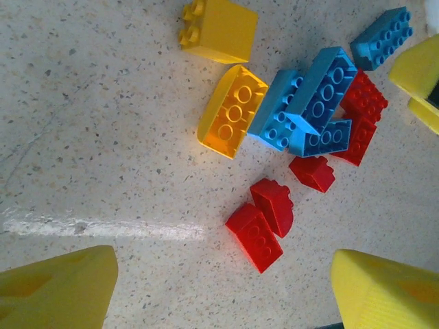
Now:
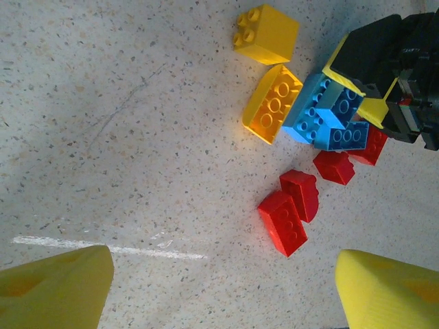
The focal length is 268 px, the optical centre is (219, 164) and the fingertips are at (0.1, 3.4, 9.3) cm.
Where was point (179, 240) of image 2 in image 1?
[136, 268]
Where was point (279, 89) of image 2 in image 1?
[239, 94]
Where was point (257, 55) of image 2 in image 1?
[210, 55]
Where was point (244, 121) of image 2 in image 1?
[199, 135]
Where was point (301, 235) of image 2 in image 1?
[275, 249]
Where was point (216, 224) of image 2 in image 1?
[178, 246]
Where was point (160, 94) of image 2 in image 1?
[90, 112]
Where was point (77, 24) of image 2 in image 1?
out of view
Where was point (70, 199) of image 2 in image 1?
out of view
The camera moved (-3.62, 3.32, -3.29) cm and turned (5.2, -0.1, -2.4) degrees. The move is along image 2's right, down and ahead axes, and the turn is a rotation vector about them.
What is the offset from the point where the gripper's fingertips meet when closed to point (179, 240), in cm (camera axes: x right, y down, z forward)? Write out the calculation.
Same point in image 1: (136, 268)
Lens distortion: small
Corrected for the turn = (136, 268) rotated by (-5.2, 0.1, 2.4) degrees = (128, 293)
Disparity in y = 293 - 240 = 53 px
Pixels from centre = 293 - 164 = 129 px
Depth = (focal length * move down - pixels from centre * move ahead) / disparity = (268 * 3.32 - 129 * (-3.29)) / 53 = (889.76 - (-424.41)) / 53 = 1314.17 / 53 = 24.8 cm
Right of the camera = (x - centre x) * depth / focal length = (179 - 219) * 24.8 / 268 = -3.7 cm
Down from the camera = (y - centre y) * depth / focal length = (240 - 164) * 24.8 / 268 = 7.0 cm
Offset = (right, down, depth) - fingertips = (-3.7, 7.0, 24.8) - (0.1, 3.4, 9.3) = (-3.8, 3.6, 15.5) cm
Between the fingers? no
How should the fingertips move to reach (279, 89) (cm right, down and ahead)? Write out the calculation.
Same point in image 1: (239, 94)
Lens distortion: small
Corrected for the turn = (239, 94) rotated by (-5.2, 0.1, 2.4) degrees = (241, 120)
Disparity in x = 241 - 279 = -38 px
Pixels from centre = 241 - 219 = 22 px
Depth = (focal length * move right - pixels from centre * move ahead) / disparity = (268 * (-3.62) - 22 * (-3.29)) / (-38) = (-970.16 - (-72.38)) / (-38) = -897.78 / (-38) = 23.6 cm
Right of the camera = (x - centre x) * depth / focal length = (279 - 219) * 23.6 / 268 = 5.3 cm
Down from the camera = (y - centre y) * depth / focal length = (89 - 164) * 23.6 / 268 = -6.6 cm
Offset = (right, down, depth) - fingertips = (5.3, -6.6, 23.6) - (0.1, 3.4, 9.3) = (5.2, -10.0, 14.3) cm
Between the fingers? no
